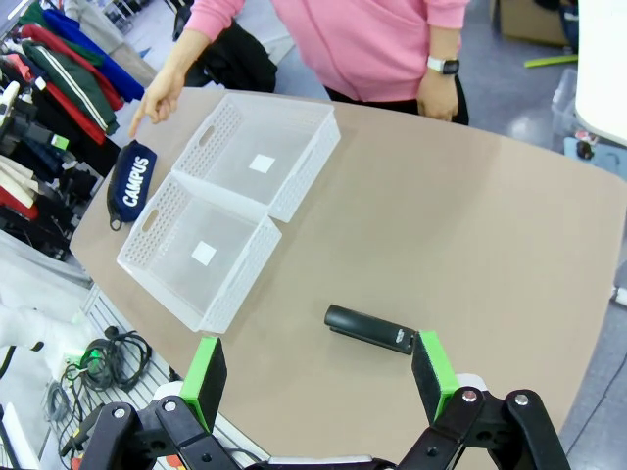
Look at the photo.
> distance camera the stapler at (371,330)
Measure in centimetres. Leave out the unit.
42.5
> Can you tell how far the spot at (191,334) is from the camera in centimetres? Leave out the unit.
58.3
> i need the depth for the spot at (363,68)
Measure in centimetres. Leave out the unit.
66.5
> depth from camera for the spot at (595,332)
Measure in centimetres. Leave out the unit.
34.1
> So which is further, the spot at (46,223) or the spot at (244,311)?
spot at (46,223)
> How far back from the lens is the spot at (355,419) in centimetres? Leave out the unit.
42.5
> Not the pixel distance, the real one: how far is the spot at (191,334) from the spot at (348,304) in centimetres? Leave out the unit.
28.6
